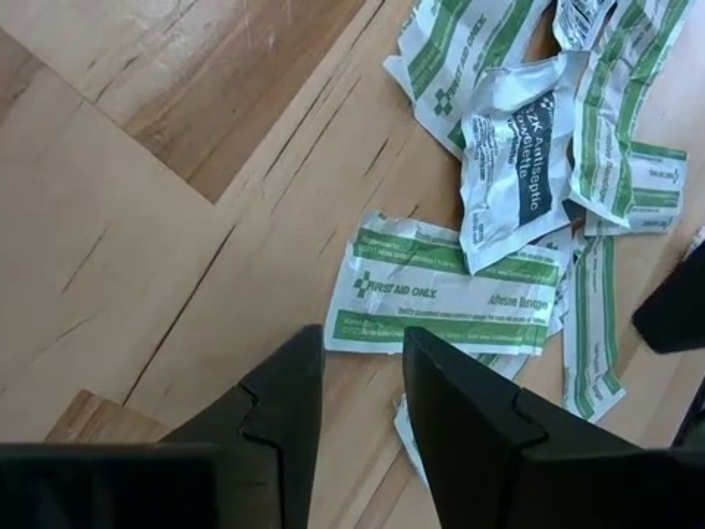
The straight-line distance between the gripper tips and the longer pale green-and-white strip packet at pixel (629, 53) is 14.1 centimeters.
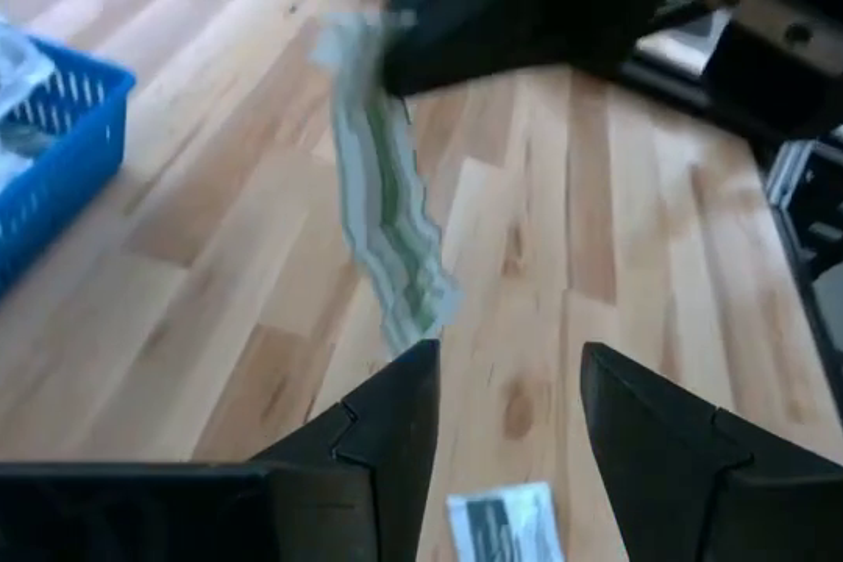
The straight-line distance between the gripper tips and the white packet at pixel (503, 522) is 17.3 centimeters.
